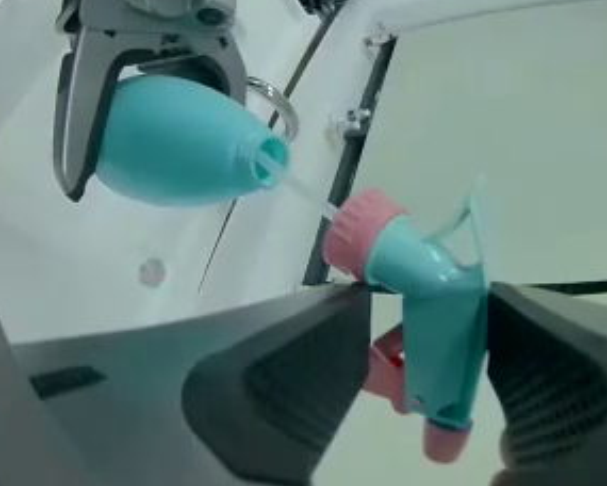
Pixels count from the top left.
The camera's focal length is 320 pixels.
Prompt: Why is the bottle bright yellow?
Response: The bottle isn't yellow; it is teal.

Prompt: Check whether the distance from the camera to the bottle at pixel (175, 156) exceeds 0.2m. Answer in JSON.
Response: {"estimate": false}

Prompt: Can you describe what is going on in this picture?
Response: A gripper in the foreground holds a teal and pink spray head whose clear tube reaches into the open neck of a teal bottle held by another gripper.

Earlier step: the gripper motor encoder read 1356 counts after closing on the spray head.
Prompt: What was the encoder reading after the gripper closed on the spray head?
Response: 1356 counts

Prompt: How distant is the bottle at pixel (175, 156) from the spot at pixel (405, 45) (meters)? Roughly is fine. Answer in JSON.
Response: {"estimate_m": 2.1}

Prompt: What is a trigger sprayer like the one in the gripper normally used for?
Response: Spraying liquid from a bottle

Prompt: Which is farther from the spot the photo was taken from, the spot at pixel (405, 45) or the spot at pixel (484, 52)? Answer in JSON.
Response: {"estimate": "spot at pixel (405, 45)"}

